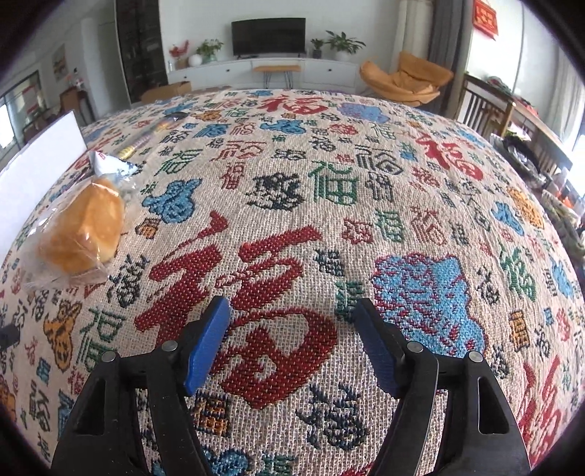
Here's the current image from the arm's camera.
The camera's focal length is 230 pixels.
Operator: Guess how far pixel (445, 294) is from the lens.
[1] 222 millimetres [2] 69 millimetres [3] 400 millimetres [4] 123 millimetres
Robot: 4
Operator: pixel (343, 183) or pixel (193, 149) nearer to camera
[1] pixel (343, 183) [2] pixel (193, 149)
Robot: 1
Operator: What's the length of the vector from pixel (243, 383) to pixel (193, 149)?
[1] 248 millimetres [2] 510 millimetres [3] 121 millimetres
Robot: 1
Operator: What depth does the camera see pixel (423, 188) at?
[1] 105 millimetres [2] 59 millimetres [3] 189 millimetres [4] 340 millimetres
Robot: 3
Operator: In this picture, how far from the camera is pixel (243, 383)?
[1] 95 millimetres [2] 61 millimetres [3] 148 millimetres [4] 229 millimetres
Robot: 1
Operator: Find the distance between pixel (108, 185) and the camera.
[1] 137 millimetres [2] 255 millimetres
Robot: 1
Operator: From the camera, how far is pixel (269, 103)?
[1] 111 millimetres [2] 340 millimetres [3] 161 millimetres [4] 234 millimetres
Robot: 2
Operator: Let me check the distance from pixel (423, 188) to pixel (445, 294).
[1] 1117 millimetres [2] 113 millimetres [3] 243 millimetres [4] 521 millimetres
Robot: 2
